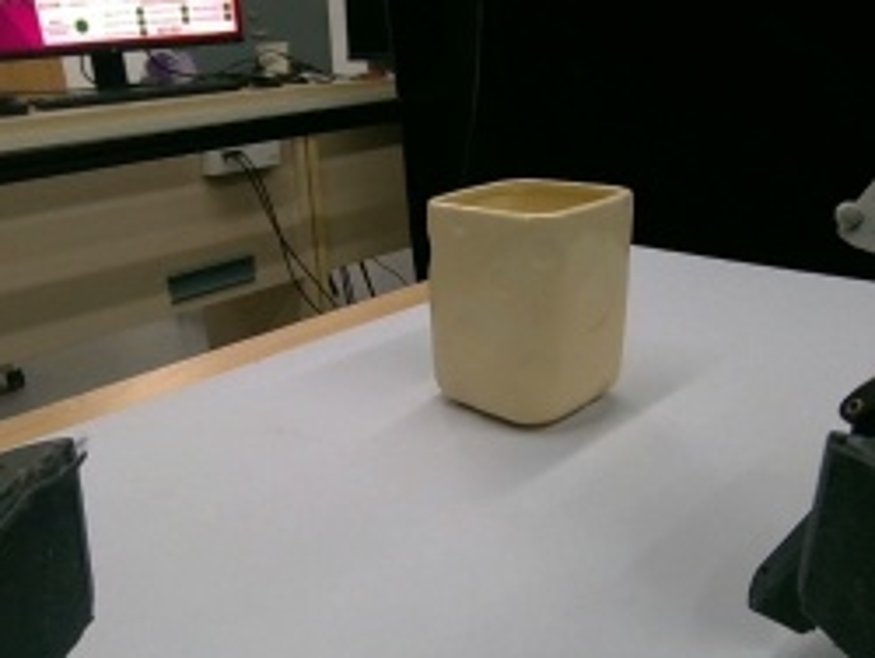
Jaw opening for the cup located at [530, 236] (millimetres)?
98 millimetres.
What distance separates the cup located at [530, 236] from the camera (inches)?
13.5 inches.
